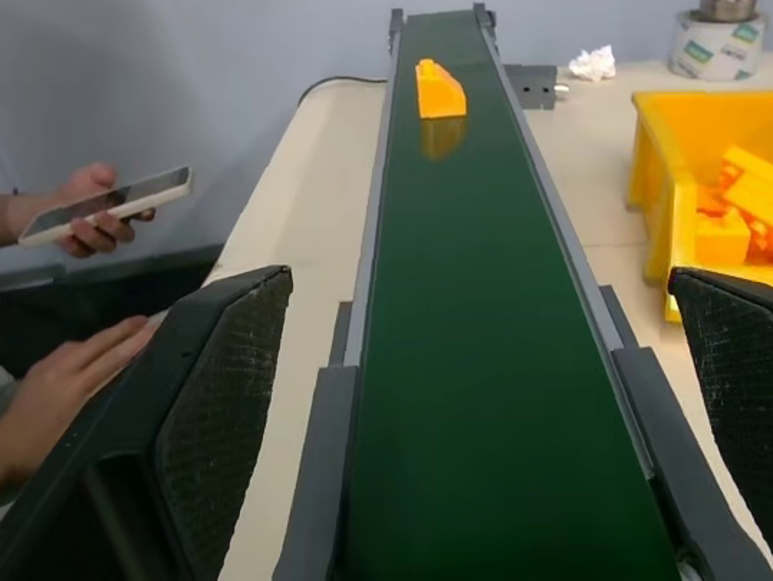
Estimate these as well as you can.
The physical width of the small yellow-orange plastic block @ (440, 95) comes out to 29 millimeters.
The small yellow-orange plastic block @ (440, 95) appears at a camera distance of 368 millimeters.
